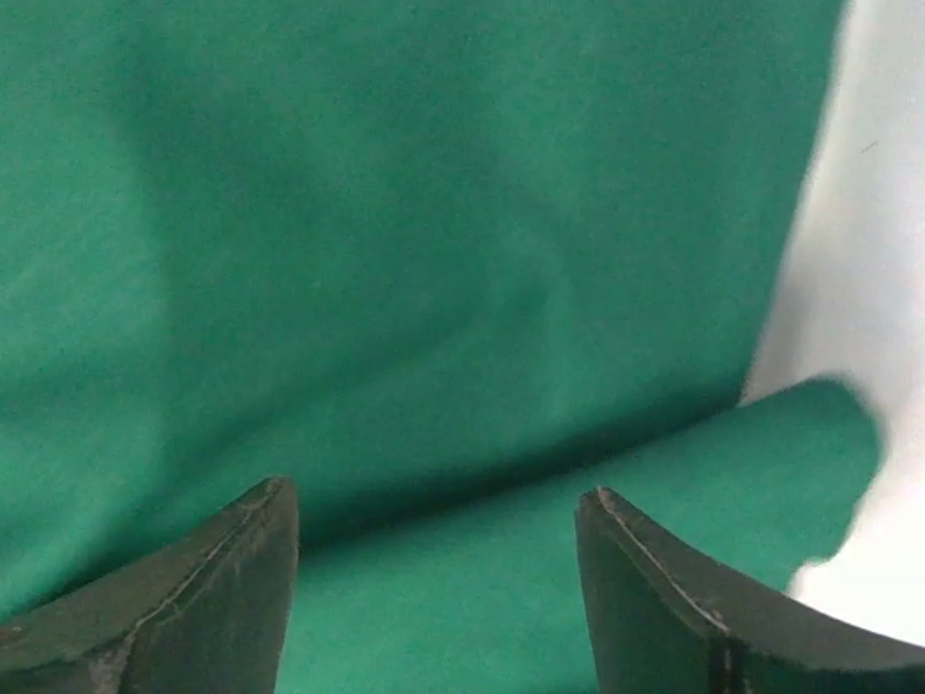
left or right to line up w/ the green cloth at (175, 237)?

left

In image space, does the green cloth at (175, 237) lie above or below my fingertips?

above

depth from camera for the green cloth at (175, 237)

14.9 centimetres

